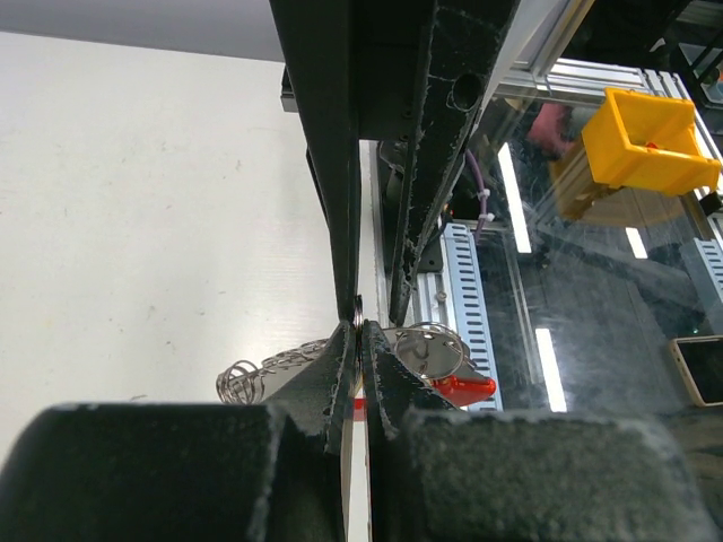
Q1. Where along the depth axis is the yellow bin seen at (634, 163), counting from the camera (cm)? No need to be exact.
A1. Roughly 59 cm.

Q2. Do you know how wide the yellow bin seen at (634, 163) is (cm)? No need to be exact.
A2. Roughly 16 cm.

